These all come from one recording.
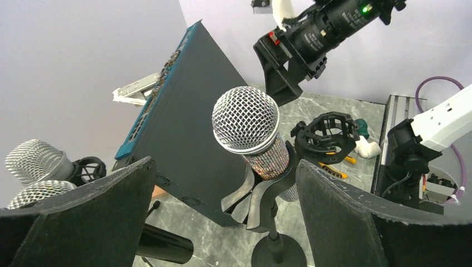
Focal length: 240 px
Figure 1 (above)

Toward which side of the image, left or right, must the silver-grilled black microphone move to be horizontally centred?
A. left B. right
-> B
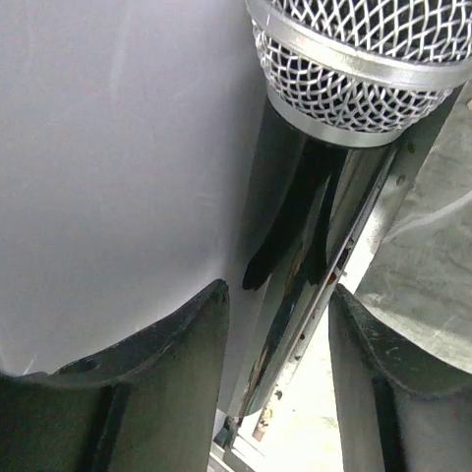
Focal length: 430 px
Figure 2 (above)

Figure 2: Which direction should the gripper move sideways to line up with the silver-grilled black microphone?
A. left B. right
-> B
